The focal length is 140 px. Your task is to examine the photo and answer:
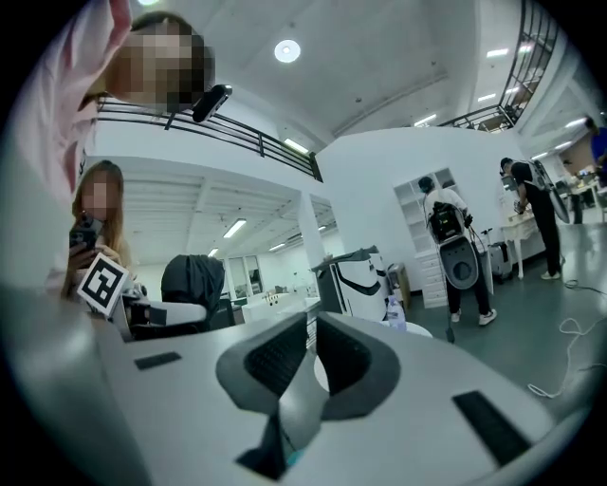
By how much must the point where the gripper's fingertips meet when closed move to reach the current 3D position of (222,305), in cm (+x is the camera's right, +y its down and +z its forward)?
(-58.9, 39.8, 76.9)

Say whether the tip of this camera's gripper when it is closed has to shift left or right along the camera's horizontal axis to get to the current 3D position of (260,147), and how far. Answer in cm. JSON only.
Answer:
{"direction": "left", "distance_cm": 83.0}

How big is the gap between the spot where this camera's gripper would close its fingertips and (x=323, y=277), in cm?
161.8

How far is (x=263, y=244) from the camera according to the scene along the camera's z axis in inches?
233.07

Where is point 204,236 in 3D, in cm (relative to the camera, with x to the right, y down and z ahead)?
(-305.7, -13.0, 373.4)

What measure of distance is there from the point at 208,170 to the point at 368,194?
8.761ft

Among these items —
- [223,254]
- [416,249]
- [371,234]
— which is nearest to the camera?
[416,249]

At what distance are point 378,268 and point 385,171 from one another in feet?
5.958

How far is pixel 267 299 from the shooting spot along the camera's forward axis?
4.013m

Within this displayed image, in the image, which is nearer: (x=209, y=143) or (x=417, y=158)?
(x=209, y=143)

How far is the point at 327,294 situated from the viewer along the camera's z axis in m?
1.630

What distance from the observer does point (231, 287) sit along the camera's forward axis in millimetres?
5506

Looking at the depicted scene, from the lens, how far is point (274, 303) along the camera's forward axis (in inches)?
161.00

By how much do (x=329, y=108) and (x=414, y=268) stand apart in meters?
5.714

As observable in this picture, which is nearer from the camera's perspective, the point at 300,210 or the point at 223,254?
the point at 300,210

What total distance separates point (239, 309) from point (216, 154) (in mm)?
3215

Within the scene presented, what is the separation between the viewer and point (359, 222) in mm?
2754

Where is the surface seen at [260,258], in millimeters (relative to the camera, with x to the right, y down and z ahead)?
(-2073, 776, 6154)

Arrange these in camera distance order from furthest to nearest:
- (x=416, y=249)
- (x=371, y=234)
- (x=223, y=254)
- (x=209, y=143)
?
1. (x=223, y=254)
2. (x=371, y=234)
3. (x=416, y=249)
4. (x=209, y=143)

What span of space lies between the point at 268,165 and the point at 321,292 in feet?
6.771

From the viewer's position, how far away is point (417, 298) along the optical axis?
1.953 metres

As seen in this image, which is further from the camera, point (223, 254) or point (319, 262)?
point (223, 254)

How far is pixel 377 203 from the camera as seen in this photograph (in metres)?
2.500

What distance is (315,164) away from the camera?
3.498 metres

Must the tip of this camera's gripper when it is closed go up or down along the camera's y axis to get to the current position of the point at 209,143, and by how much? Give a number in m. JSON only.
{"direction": "up", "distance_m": 1.332}

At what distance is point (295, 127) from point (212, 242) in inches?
184.42

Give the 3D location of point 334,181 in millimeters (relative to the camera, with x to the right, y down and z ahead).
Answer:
(624, -1363, 3114)
